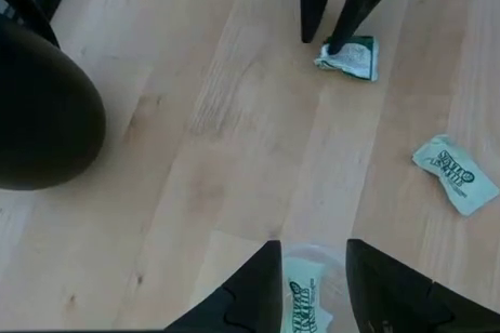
wrist image vertical delta from the gripper's centerline to the dark green mug at (17, 111): Up: 3 cm.
the pale green sachet at (441, 157) from gripper fingertips: 17 cm.
fingertips to the dark green mug at (17, 111) along approach axis: 9 cm.
end effector lateral offset to the dark green mug at (17, 111): Left: 15 cm.
